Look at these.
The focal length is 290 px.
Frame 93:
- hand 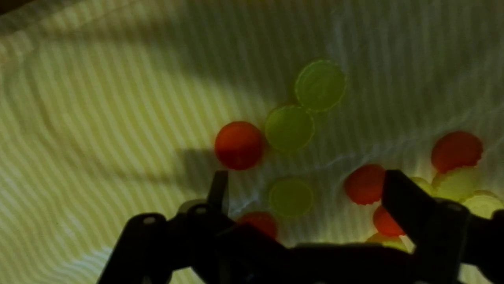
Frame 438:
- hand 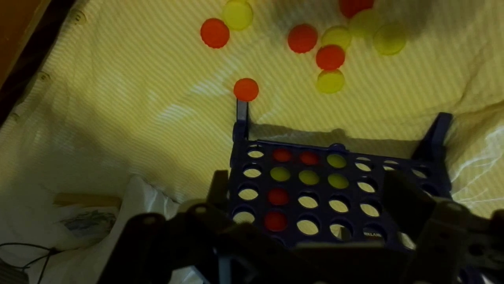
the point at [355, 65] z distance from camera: 33.1 cm
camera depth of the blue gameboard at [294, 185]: 33.8 cm
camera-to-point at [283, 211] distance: 31.5 cm
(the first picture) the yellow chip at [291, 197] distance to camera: 20.3 cm
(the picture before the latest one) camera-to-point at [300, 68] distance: 16.8 cm
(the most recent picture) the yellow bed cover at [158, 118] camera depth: 42.6 cm
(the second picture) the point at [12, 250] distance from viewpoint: 82.5 cm
